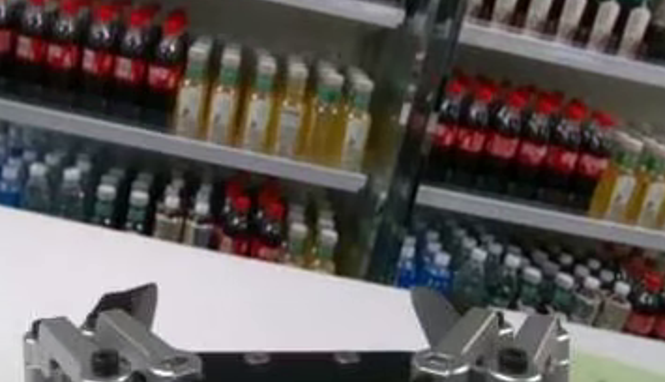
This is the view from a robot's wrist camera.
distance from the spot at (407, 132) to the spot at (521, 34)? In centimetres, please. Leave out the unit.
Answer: 37.1
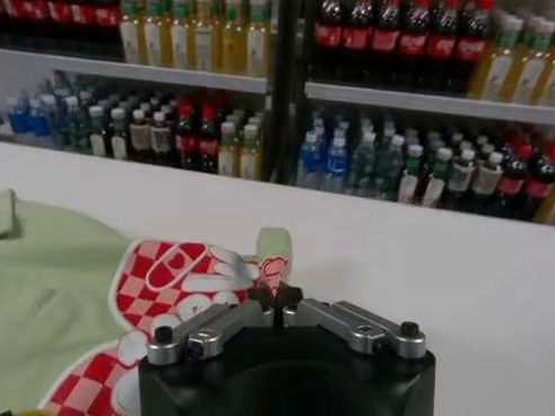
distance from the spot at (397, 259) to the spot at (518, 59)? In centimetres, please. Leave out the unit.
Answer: 91.6
